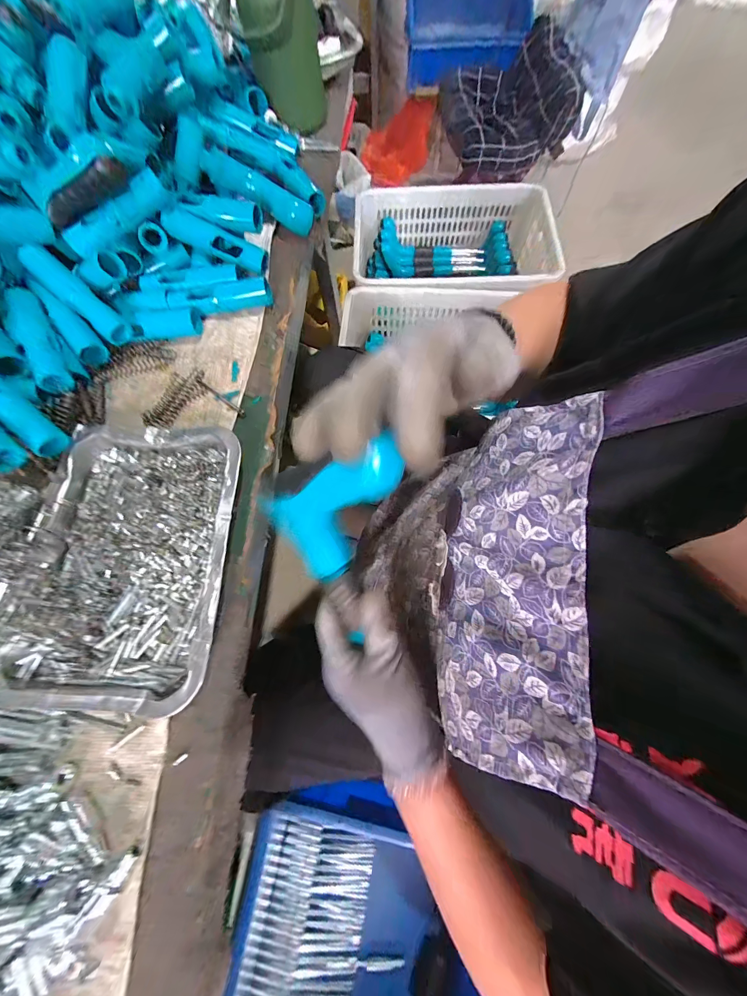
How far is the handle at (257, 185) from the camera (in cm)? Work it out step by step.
Edge pixels: (201, 159), (313, 224)
Physical span: about 16.9 cm
Span in pixels = sqrt((313 - 201)^2 + (224 - 159)^2) = 129 px
Focal length: about 320 px
Depth = focal length * physical span / span in pixels = 320 * 16.9 / 129 = 41.9 cm
